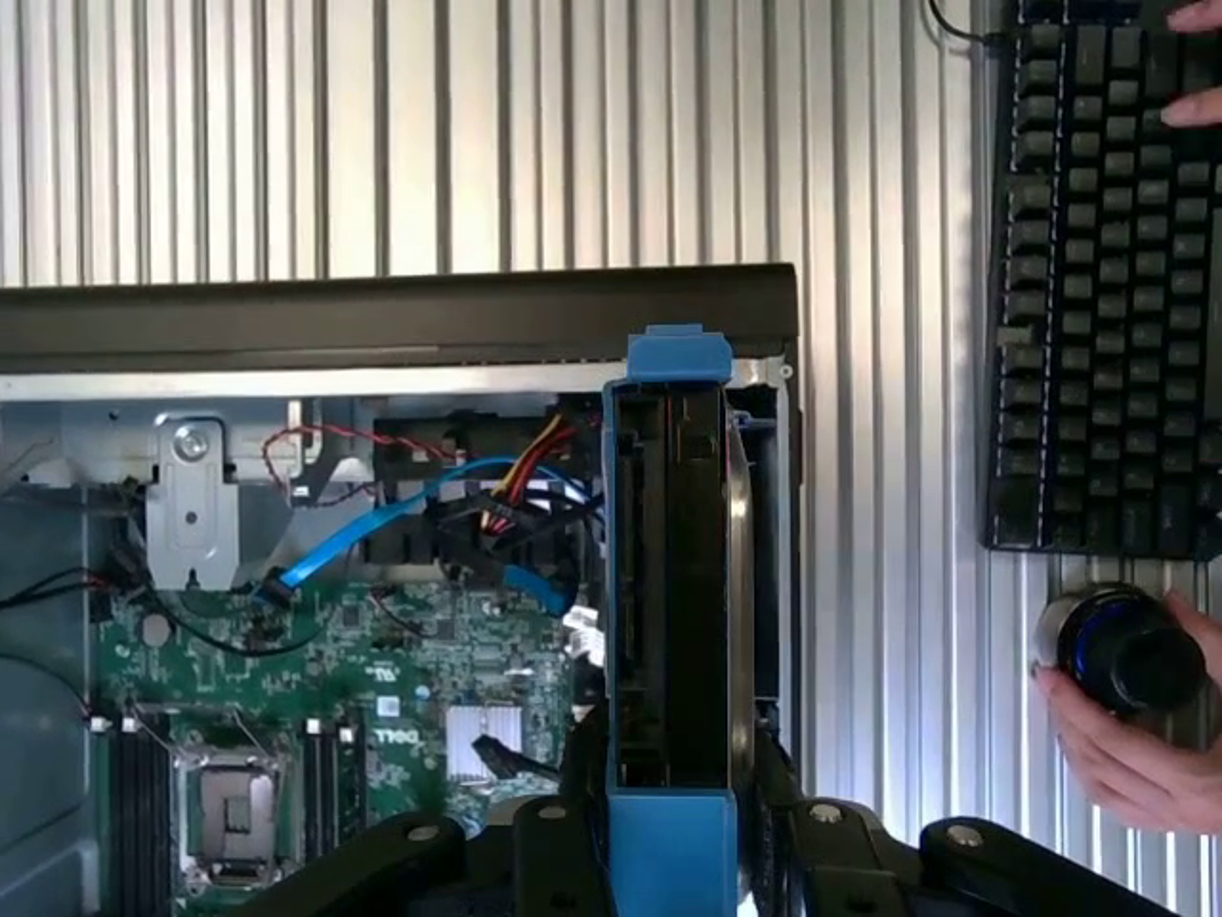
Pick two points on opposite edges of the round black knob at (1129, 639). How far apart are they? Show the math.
Real span ≈ 6.7 cm
Opposite edges: (1088, 697), (1159, 598)
Span in pixels = √((1159 − 1088)² + (697 − 598)²) = 122 px
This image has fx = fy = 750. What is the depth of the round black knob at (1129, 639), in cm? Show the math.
Depth = focal length × real span ÷ span in pixels = 750 × 6.7 ÷ 122 = 41.2 cm
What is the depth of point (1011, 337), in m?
0.422
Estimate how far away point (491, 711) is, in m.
0.443
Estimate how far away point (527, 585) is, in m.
0.275
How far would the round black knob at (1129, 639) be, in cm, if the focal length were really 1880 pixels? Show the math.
Depth = focal length × real span ÷ span in pixels = 1880 × 6.7 ÷ 122 = 103.2 cm
